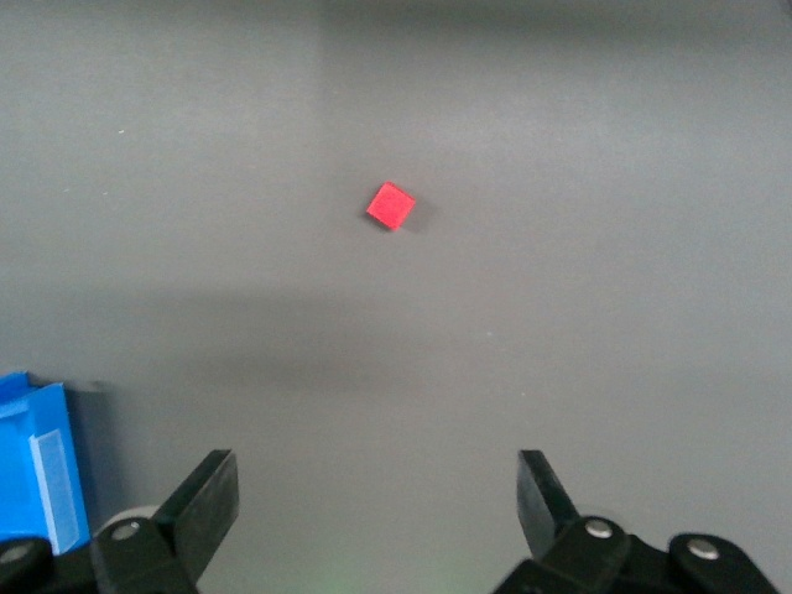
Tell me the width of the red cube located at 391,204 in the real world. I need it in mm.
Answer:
38 mm
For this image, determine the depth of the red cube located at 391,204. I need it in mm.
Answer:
498 mm
